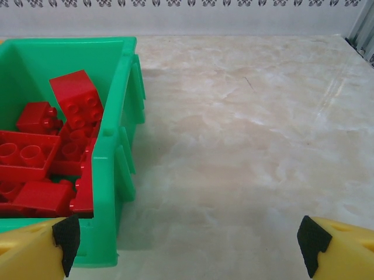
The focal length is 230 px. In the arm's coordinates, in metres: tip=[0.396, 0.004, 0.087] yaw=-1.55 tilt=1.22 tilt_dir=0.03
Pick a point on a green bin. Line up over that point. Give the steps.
Green bin: at (114, 146)
Spot straight below the gripper: (190, 278)
Offset right in the image ~ -0.040 m
Offset up in the image ~ 0.045 m
Image right, in the arm's axes = (cos(yaw), sin(yaw)) = (cos(-1.55), sin(-1.55)) = (0.021, -1.000)
Image up, in the arm's axes = (-sin(yaw), cos(yaw)) = (1.000, 0.021)
Move = offset right * image right + offset up * image up = -0.040 * (0.021, -1.000) + 0.045 * (1.000, 0.021) = (0.044, 0.041) m
Target = tip + move = (0.396, 0.004) + (0.044, 0.041) = (0.440, 0.045) m
Length of the move = sqrt(0.044**2 + 0.041**2) = 0.060 m
Lined up before the move (within 0.02 m)? 0.060 >= 0.02, so no
